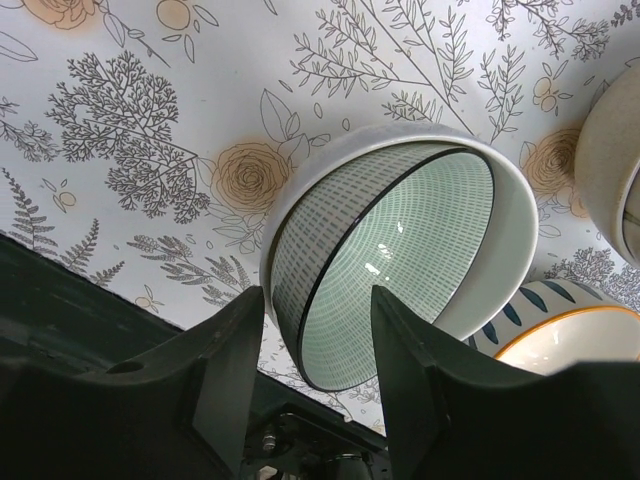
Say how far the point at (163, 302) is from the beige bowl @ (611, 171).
23.9 centimeters

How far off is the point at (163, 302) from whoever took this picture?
23.5 centimeters

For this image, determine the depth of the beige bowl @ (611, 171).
16.6 centimeters

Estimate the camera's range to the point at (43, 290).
21.8 centimeters

